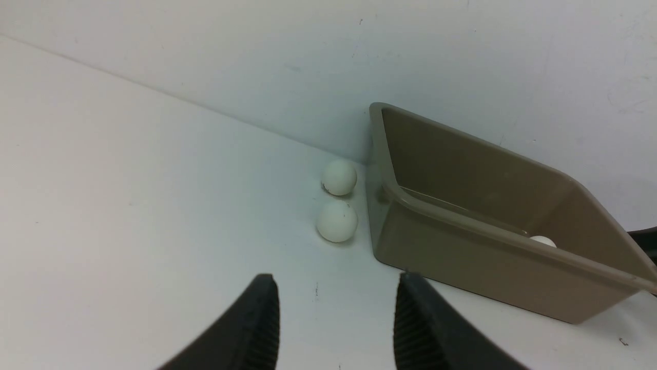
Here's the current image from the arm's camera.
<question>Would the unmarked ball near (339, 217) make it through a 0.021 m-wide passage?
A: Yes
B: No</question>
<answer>B</answer>
